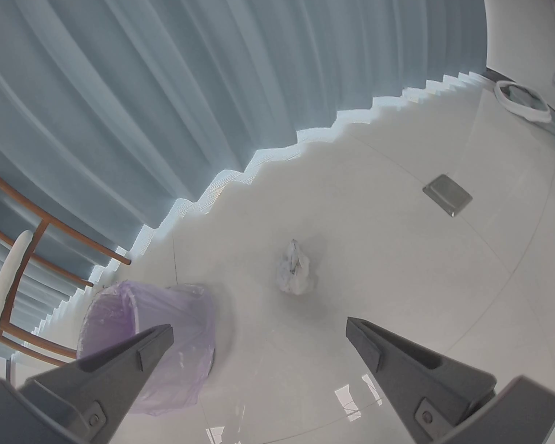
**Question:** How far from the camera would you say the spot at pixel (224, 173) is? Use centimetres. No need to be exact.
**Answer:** 77 cm

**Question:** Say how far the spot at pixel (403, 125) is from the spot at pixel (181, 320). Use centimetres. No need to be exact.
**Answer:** 96 cm

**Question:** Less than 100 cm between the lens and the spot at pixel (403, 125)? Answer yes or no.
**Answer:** yes

